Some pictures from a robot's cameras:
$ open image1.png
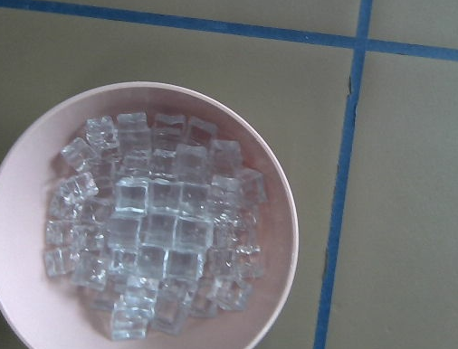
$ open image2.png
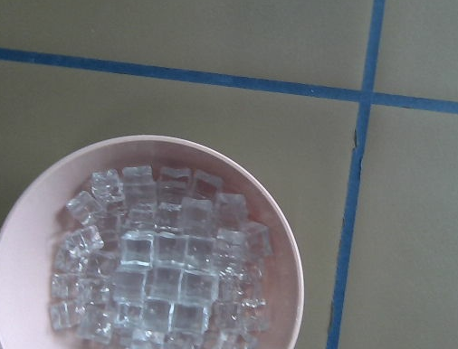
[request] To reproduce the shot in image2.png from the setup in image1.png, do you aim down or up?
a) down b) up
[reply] b
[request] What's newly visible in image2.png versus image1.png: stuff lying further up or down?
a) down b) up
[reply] b
